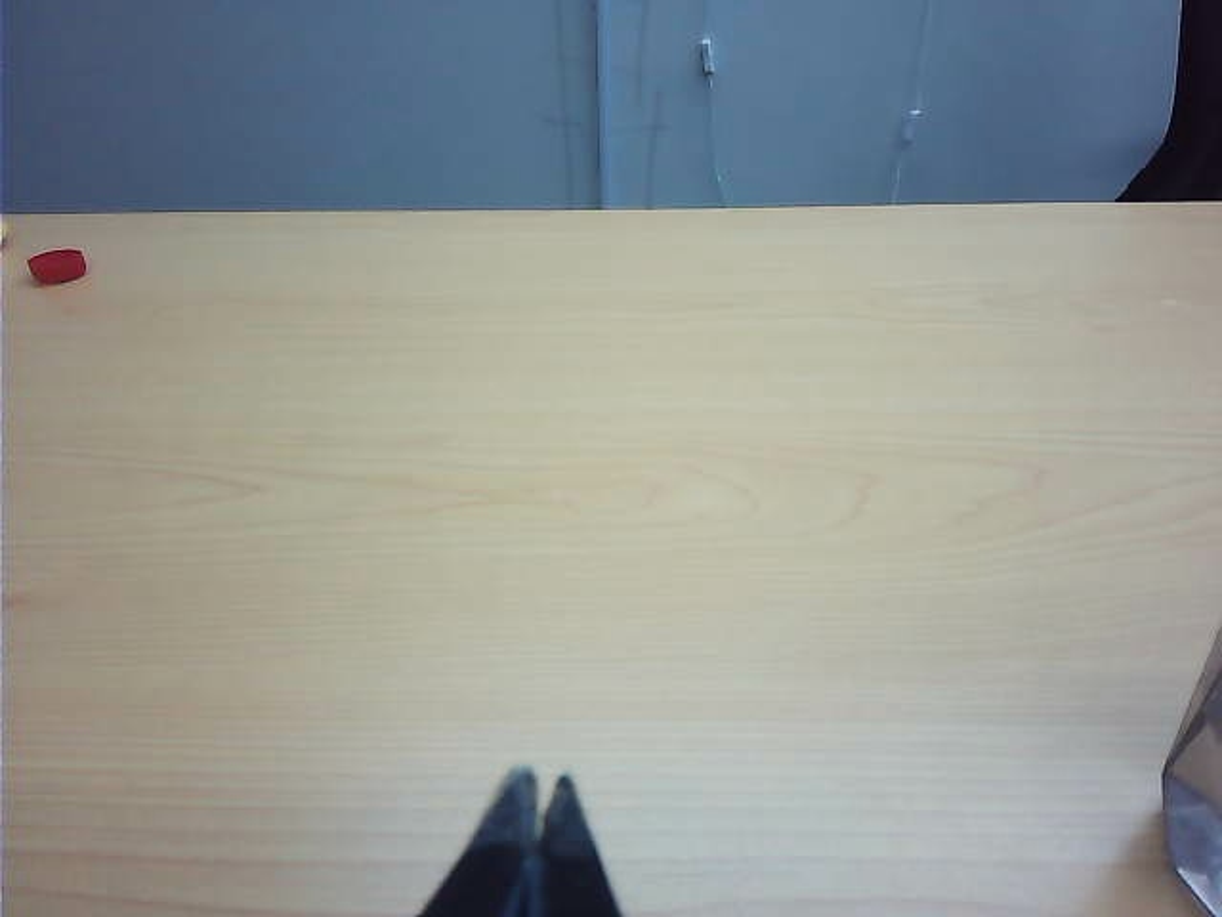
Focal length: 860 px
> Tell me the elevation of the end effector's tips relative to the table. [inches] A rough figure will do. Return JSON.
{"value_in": 5}
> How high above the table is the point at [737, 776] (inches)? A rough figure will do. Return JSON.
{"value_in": 0}
